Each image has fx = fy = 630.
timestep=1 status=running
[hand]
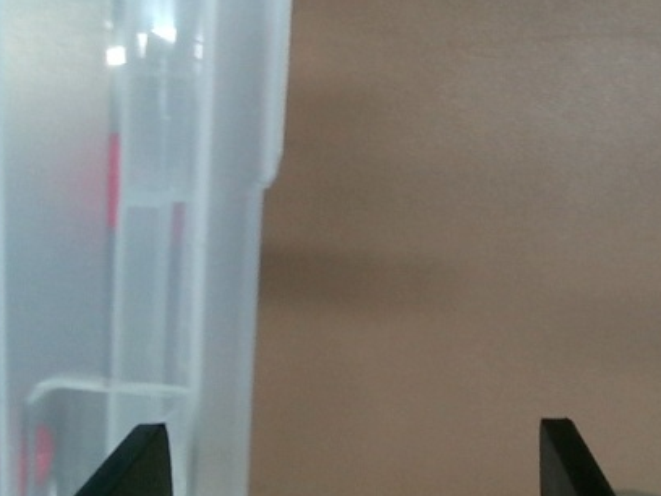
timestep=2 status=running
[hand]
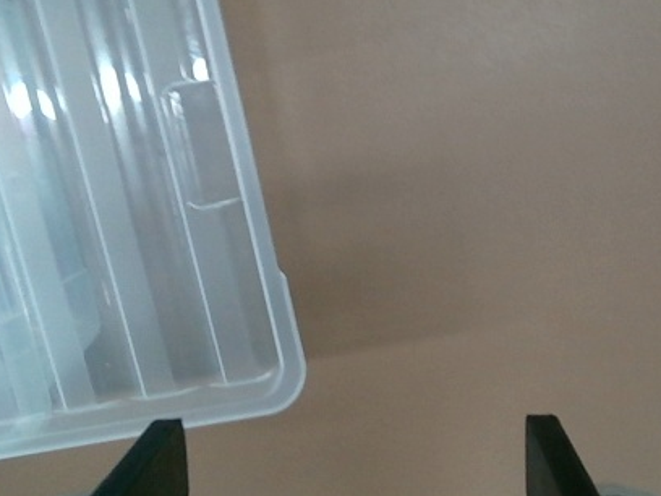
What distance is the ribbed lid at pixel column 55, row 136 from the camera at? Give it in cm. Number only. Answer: 46.2
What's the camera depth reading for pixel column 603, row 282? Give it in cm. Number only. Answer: 59.2
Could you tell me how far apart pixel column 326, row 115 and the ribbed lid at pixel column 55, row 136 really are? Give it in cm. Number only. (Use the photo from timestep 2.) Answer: 23.3
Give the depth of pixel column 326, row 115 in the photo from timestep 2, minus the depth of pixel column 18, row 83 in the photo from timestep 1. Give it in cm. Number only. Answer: 30.8
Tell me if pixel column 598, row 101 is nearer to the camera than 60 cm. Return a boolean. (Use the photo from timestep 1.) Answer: true
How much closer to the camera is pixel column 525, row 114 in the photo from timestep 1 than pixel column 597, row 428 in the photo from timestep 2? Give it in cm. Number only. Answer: 32.9
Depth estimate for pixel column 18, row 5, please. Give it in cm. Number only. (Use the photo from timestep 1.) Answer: 27.3
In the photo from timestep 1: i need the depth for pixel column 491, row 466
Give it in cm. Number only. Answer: 34.3
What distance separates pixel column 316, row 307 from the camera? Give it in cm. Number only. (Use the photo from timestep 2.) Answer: 63.2
